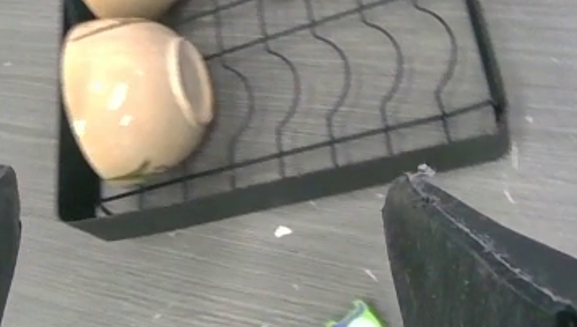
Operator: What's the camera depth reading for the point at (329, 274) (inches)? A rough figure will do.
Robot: 18 in
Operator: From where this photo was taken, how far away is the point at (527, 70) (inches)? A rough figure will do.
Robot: 18 in
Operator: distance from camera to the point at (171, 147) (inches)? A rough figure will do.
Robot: 17 in
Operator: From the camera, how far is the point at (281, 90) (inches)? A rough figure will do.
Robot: 20 in
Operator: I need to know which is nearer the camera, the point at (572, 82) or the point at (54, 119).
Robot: the point at (572, 82)
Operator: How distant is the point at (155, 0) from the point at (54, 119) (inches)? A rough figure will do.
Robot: 6 in
